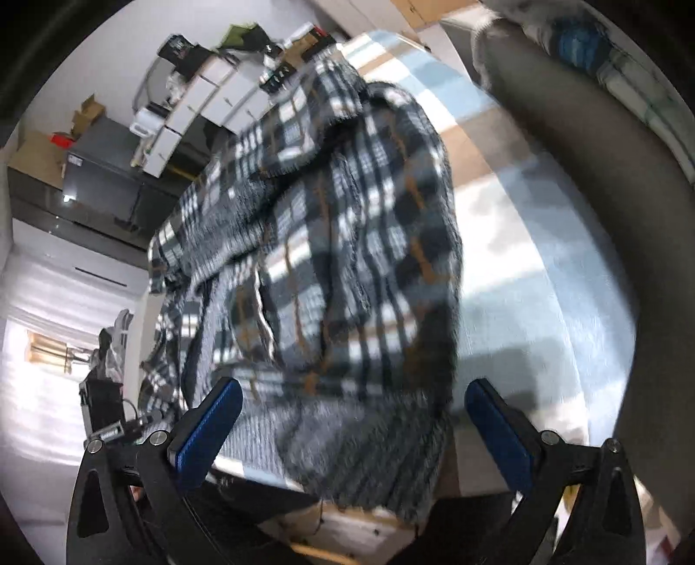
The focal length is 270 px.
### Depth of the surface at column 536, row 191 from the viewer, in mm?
About 113 millimetres from the camera.

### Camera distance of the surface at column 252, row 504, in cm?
I'd say 38.6 centimetres.

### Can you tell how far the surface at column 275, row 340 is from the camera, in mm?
Around 172 millimetres.

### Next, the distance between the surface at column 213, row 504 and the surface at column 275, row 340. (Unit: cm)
About 42.2 centimetres.

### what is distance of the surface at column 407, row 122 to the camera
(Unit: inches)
It's about 6.2 inches away.

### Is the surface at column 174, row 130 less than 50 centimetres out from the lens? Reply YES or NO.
NO

